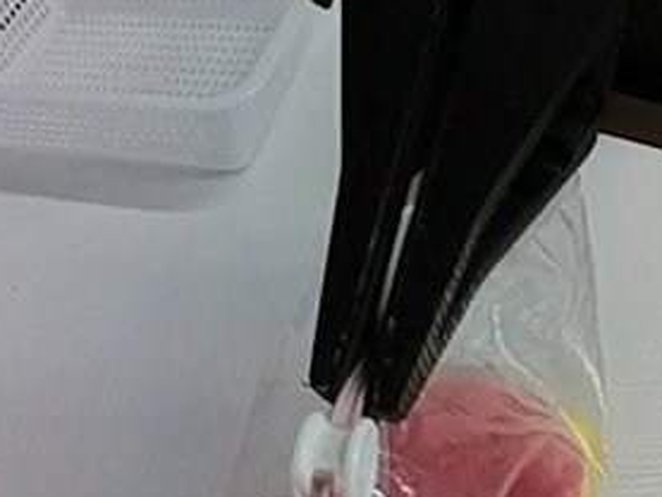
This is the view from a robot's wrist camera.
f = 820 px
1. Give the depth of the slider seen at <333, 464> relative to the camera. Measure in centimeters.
about 11.7 centimeters
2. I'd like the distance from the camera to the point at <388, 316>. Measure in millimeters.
about 122 millimeters
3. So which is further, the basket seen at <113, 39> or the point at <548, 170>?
the basket seen at <113, 39>
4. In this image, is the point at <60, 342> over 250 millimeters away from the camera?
yes
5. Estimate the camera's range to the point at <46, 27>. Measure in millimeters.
about 770 millimeters
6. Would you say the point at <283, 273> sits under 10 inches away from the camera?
no
